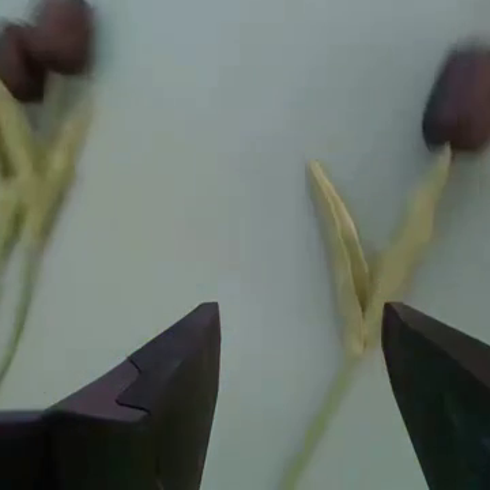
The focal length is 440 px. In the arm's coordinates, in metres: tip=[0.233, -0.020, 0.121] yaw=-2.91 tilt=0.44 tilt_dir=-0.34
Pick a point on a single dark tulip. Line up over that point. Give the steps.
Single dark tulip: at (463, 94)
Where the gripper would land: (382, 252)
Gap right in the image ~ 0.034 m
Gap up in the image ~ 0.072 m
Image right, in the arm's axes = (cos(yaw), sin(yaw)) = (cos(-2.91), sin(-2.91)) = (-0.973, -0.230)
Image up, in the arm's axes = (-sin(yaw), cos(yaw)) = (0.230, -0.973)
Move = gap right * image right + gap up * image up = 0.034 * (-0.973, -0.230) + 0.072 * (0.230, -0.973) = (-0.017, -0.078) m
Goal = tip + move = (0.233, -0.020) + (-0.017, -0.078) = (0.216, -0.098) m
Distance to move = sqrt((-0.017)**2 + (-0.078)**2) = 0.080 m
Already lined up (within 0.02 m)? 0.080 >= 0.02, so no
